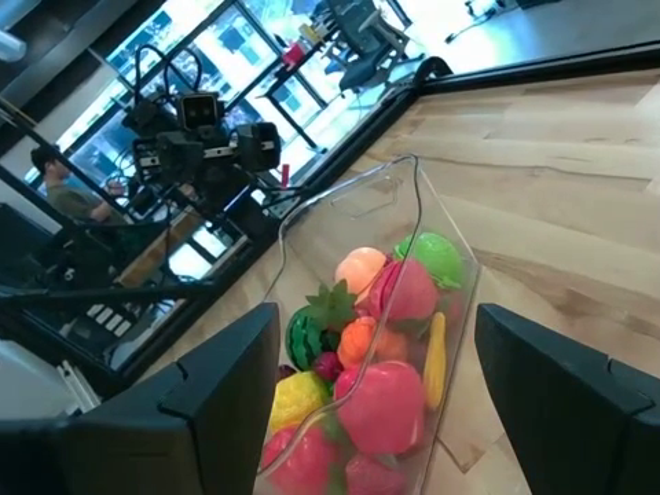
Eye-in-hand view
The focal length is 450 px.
What's the camera depth reading for the spot at [319, 74]?
A. 764.1 cm
B. 370.9 cm
Answer: B
Work out how far the spot at [594, 403] is from the camera's viewpoint.
A. 9.3 cm
B. 13.6 cm
C. 4.3 cm
D. 6.4 cm
Answer: D
Between the spot at [594, 403] and the spot at [66, 246], how far is it?
A. 373.1 cm
B. 213.9 cm
C. 650.7 cm
Answer: B
The spot at [345, 153] vs the spot at [66, 246]: is the first one nearer the camera?
A. No
B. Yes
Answer: B
Distance of the spot at [187, 176] relative to the spot at [208, 62]?
A. 354.5 cm
B. 164.8 cm
Answer: A
Find the distance between the spot at [208, 62] and the camera.
A. 368.6 cm
B. 172.4 cm
C. 788.0 cm
Answer: A
Report the depth value at the spot at [187, 176].
A. 87.9 cm
B. 54.8 cm
Answer: B
Range to the spot at [462, 113]?
A. 35.2 cm
B. 180.7 cm
C. 104.7 cm
D. 60.7 cm
Answer: D
